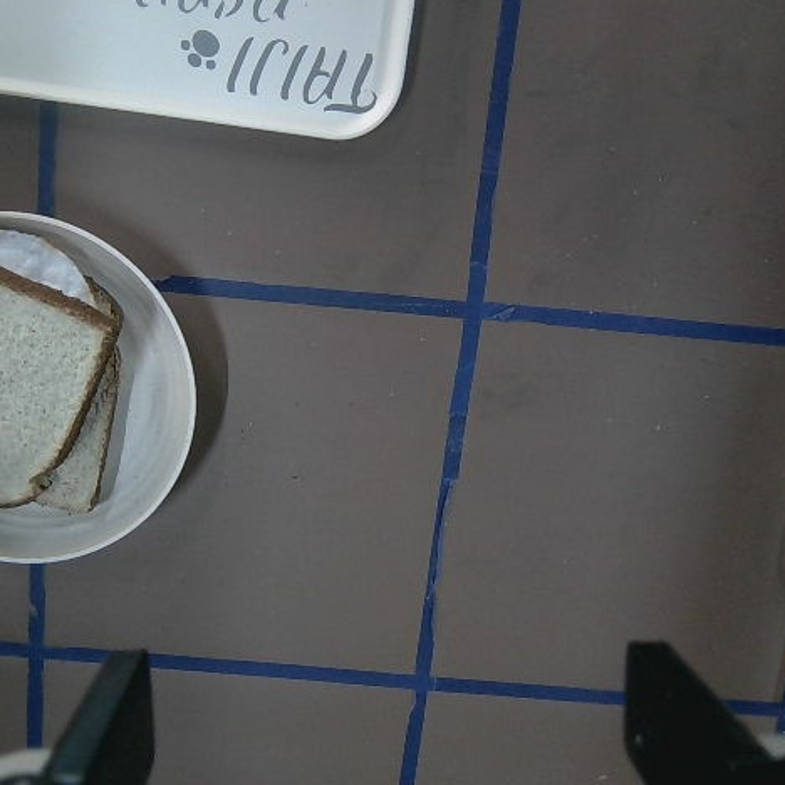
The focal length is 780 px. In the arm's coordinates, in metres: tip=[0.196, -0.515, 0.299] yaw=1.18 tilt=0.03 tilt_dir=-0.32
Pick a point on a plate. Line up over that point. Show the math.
Plate: pixel (156, 403)
Going straight down, the gripper lands at: (346, 409)
Error right in the picture: about -0.108 m
Error up in the picture: about 0.008 m
Picture right, in the arm's axes = (cos(yaw), sin(yaw)) = (cos(1.18), sin(1.18)) = (0.381, 0.925)
Picture up, in the arm's axes = (-sin(yaw), cos(yaw)) = (-0.925, 0.381)
Move = error right * picture right + error up * picture up = -0.108 * (0.381, 0.925) + 0.008 * (-0.925, 0.381) = (-0.049, -0.097) m
New position = tip + move = (0.196, -0.515) + (-0.049, -0.097) = (0.147, -0.612) m
Distance to move = sqrt((-0.049)^2 + (-0.097)^2) = 0.109 m
Already lined up (within 0.02 m)? 0.109 >= 0.02, so no
